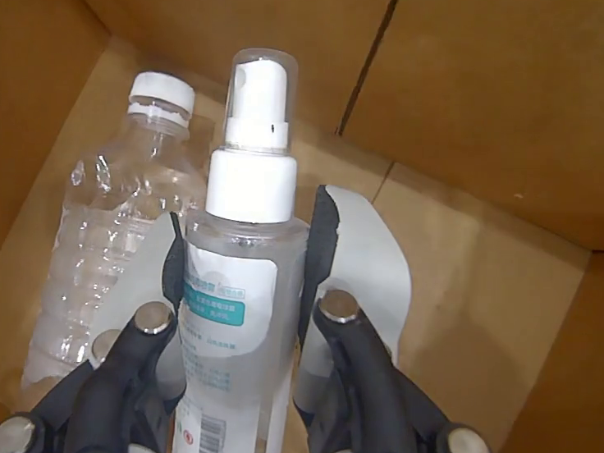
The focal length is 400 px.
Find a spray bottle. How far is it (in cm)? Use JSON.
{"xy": [244, 272], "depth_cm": 10.2}
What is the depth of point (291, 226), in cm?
11.1
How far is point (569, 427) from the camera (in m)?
0.16
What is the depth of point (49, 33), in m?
0.19
